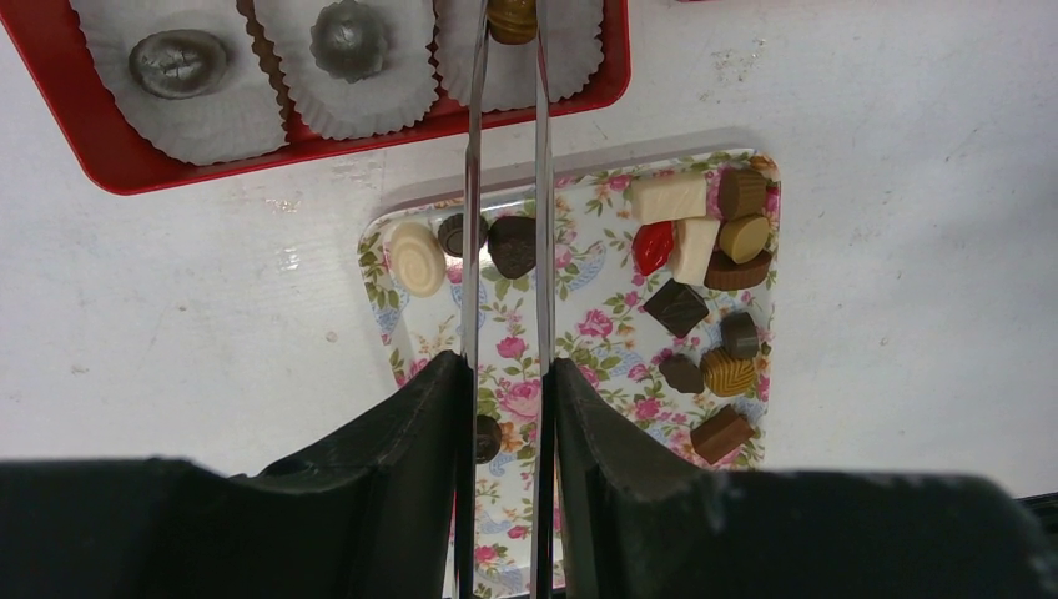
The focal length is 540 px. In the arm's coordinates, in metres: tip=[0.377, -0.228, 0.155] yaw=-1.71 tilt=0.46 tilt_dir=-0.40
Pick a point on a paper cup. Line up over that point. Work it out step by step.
Paper cup: at (577, 56)
Spot straight below the gripper: (485, 224)
Offset right in the picture ≈ 0.043 m
Offset up in the picture ≈ 0.077 m
Picture right, in the arm's axes = (cos(yaw), sin(yaw)) = (cos(-1.71), sin(-1.71)) = (-0.139, -0.990)
Picture up, in the arm's axes = (-sin(yaw), cos(yaw)) = (0.990, -0.139)
Move = offset right × picture right + offset up × picture up = 0.043 × (-0.139, -0.990) + 0.077 × (0.990, -0.139) = (0.070, -0.053) m
Goal = tip + move = (0.377, -0.228) + (0.070, -0.053) = (0.447, -0.281) m
Length of the move = √(0.070² + (-0.053)²) = 0.088 m
Lined up before moving (within 0.02 m)? 0.088 ≥ 0.02, so no
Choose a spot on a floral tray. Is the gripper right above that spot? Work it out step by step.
Floral tray: at (587, 281)
Spot straight below the gripper: (485, 224)
Offset right in the picture ≈ 0.055 m
Offset up in the picture ≈ -0.035 m
Picture right, in the arm's axes = (cos(yaw), sin(yaw)) = (cos(-1.71), sin(-1.71)) = (-0.139, -0.990)
Picture up, in the arm's axes = (-sin(yaw), cos(yaw)) = (0.990, -0.139)
Move = offset right × picture right + offset up × picture up = 0.055 × (-0.139, -0.990) + (-0.035) × (0.990, -0.139) = (-0.042, -0.050) m
Goal = tip + move = (0.377, -0.228) + (-0.042, -0.050) = (0.335, -0.278) m
Length of the move = √((-0.042)² + (-0.050)²) = 0.065 m
Lined up (within 0.02 m)? 0.065 ≥ 0.02, so no
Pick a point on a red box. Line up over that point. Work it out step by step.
Red box: at (119, 169)
Spot straight below the gripper: (485, 224)
Offset right in the picture ≈ -0.137 m
Offset up in the picture ≈ 0.040 m
Picture right, in the arm's axes = (cos(yaw), sin(yaw)) = (cos(-1.71), sin(-1.71)) = (-0.139, -0.990)
Picture up, in the arm's axes = (-sin(yaw), cos(yaw)) = (0.990, -0.139)
Move = offset right × picture right + offset up × picture up = -0.137 × (-0.139, -0.990) + 0.040 × (0.990, -0.139) = (0.059, 0.130) m
Goal = tip + move = (0.377, -0.228) + (0.059, 0.130) = (0.436, -0.098) m
Length of the move = √(0.059² + 0.130²) = 0.143 m
Lined up before moving (within 0.02 m)? 0.143 ≥ 0.02, so no
